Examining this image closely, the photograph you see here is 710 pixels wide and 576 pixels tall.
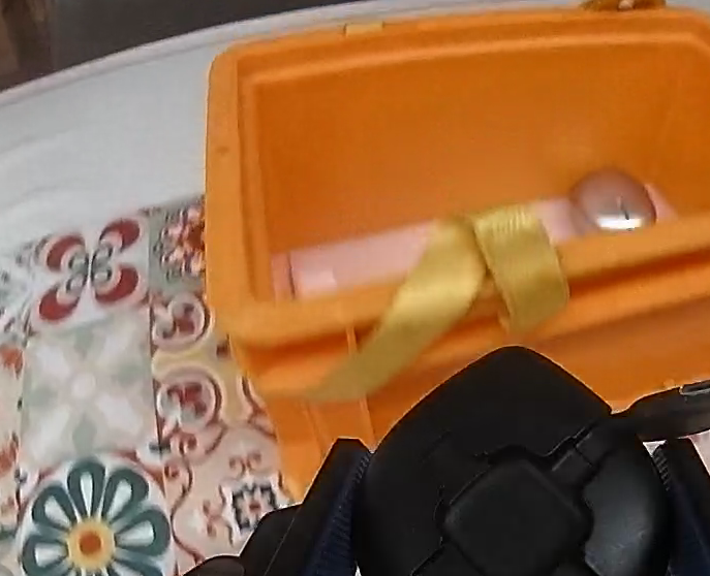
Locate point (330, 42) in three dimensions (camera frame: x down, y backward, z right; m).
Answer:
(-0.124, -0.309, -0.017)

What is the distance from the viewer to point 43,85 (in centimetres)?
63.7

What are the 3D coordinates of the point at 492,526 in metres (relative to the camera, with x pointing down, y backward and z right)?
(0.039, -0.095, 0.021)

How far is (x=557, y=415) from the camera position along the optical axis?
10.3cm

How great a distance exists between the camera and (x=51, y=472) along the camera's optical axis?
12.62 inches

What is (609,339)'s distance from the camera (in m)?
0.25

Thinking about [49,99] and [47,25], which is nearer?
[49,99]

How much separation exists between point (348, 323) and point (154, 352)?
22.4 cm

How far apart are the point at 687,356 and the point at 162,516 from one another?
0.904 feet

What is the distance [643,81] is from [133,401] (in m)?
0.36

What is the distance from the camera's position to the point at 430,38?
31.6cm

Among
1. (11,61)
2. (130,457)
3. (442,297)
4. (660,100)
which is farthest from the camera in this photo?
(11,61)

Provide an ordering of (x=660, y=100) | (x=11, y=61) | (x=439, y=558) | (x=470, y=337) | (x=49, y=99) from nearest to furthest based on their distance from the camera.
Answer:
(x=439, y=558) → (x=470, y=337) → (x=660, y=100) → (x=49, y=99) → (x=11, y=61)

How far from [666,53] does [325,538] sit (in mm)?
356

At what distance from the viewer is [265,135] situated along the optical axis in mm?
327

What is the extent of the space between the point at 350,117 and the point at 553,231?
0.15 metres

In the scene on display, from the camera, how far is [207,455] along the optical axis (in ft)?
1.05

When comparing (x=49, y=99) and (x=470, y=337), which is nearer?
(x=470, y=337)

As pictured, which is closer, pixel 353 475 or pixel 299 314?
pixel 353 475

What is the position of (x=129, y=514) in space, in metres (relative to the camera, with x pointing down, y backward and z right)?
(0.113, -0.301, -0.122)

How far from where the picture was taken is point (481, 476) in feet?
0.33

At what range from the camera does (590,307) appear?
211 mm
